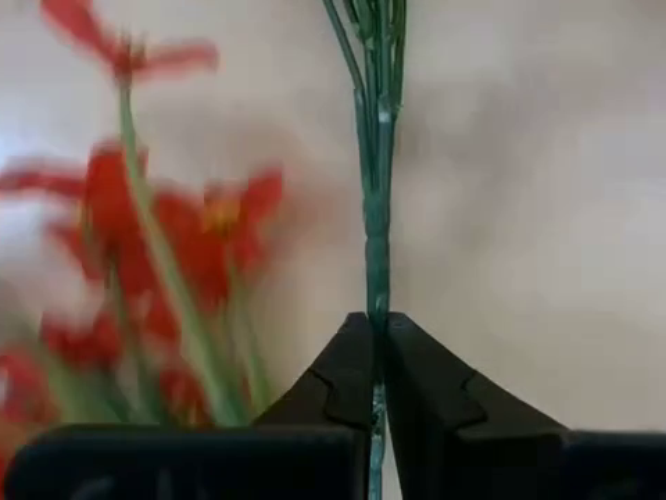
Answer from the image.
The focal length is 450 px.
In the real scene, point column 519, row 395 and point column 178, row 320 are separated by 3.7in, point to point.
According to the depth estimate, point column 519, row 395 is 4.7in from the camera.
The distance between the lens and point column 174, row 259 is 4.8in.
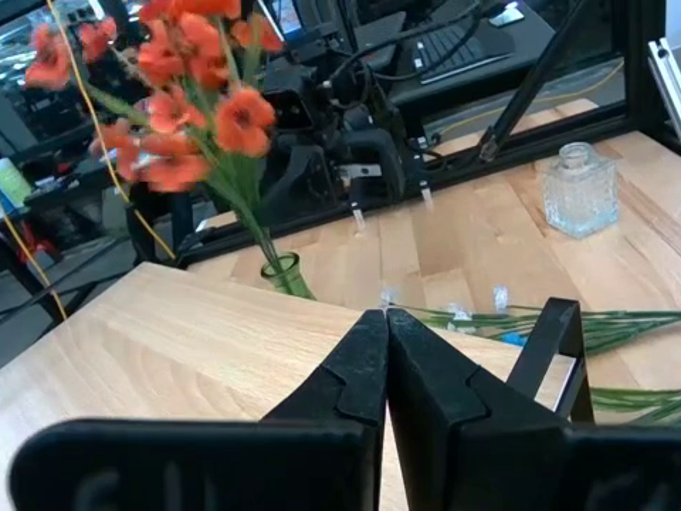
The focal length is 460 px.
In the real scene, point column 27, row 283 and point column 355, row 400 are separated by 142.5in, point to point.
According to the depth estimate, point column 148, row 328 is 13.8in from the camera.
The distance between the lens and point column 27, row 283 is 118.6in.
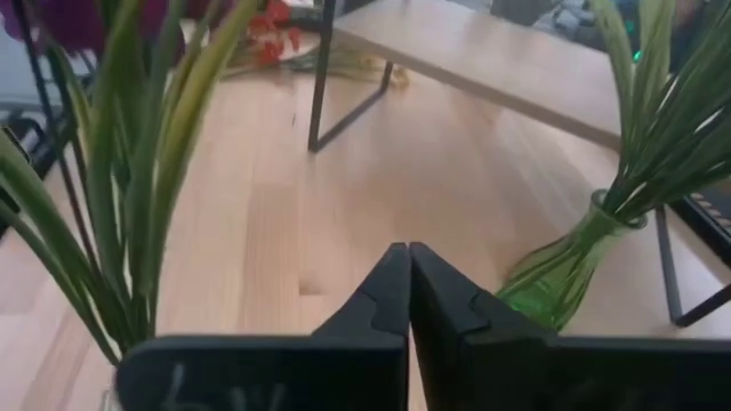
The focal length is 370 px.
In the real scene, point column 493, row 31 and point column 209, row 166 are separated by 13.3in, point to point.
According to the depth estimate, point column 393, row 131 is 19.6in from the camera.
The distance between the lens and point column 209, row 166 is 15.3in.
